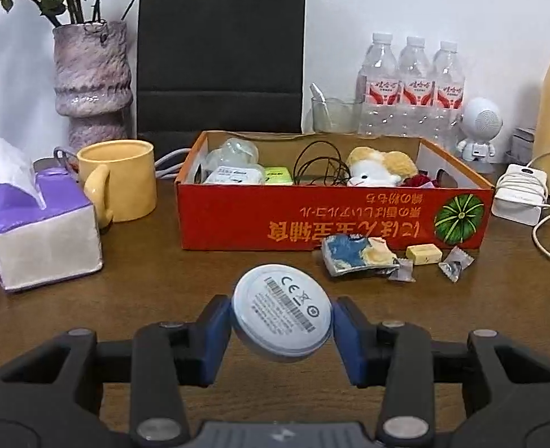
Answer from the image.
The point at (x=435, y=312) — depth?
approximately 32.5 cm
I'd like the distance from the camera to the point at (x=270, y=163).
approximately 60.0 cm
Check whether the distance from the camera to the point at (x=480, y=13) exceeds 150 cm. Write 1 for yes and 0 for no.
0
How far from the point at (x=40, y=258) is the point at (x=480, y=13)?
approximately 78.1 cm
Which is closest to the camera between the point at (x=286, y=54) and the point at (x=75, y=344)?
the point at (x=75, y=344)
